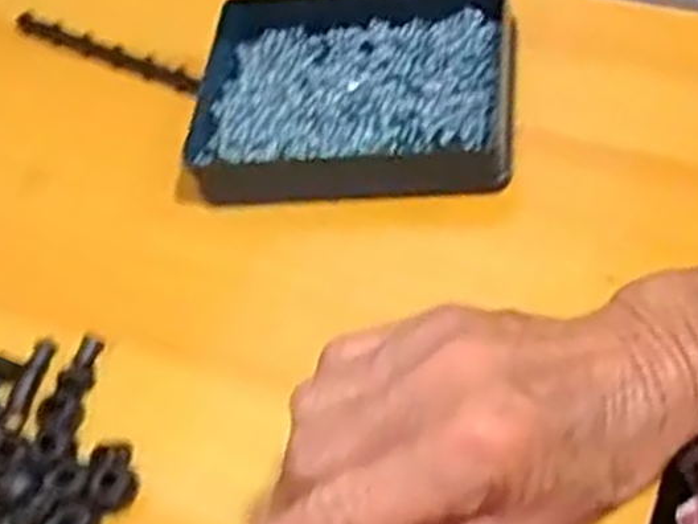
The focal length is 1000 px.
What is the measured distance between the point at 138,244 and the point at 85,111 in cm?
9.2

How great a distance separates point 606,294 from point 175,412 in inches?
7.29

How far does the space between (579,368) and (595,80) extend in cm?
22.4

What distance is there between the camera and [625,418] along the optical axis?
29.3cm

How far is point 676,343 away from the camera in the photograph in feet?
1.02

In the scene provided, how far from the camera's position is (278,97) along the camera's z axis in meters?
0.51

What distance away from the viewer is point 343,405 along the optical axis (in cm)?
30.5

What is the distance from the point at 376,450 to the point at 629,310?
98 millimetres

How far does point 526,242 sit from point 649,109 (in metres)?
0.09

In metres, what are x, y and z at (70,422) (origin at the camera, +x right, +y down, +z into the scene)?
(-0.106, 0.063, 0.449)

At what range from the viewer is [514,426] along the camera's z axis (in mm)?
276

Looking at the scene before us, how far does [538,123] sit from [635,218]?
0.07m

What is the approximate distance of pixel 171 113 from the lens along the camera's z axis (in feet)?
1.75

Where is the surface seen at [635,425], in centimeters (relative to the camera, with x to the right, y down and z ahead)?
(8.5, 4.9, 29.4)

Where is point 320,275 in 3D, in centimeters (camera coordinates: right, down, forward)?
(-1.0, 0.6, 46.5)

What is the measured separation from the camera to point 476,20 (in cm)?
49.6

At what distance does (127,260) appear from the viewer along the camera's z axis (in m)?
0.50

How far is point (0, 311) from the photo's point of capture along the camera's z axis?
19.47 inches
